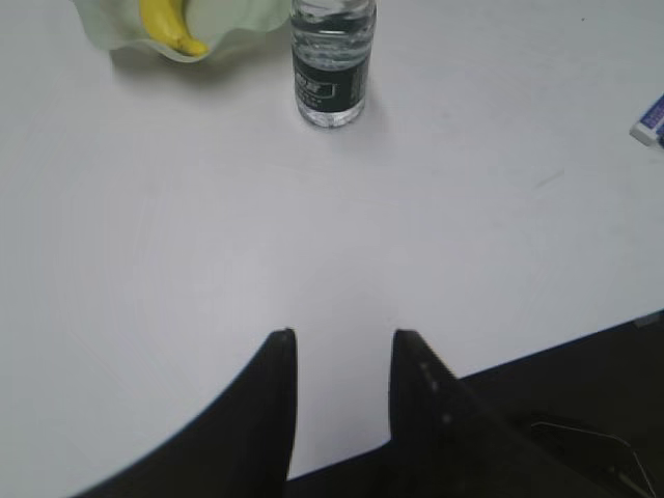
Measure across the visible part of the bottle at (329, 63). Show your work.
Actual size ≈ 5.3 cm
Endpoints: (294, 63), (367, 63)
Size in the image = 367 - 294 = 73 px
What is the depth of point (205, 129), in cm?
42.8
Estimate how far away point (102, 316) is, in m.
0.37
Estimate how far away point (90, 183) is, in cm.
40.7
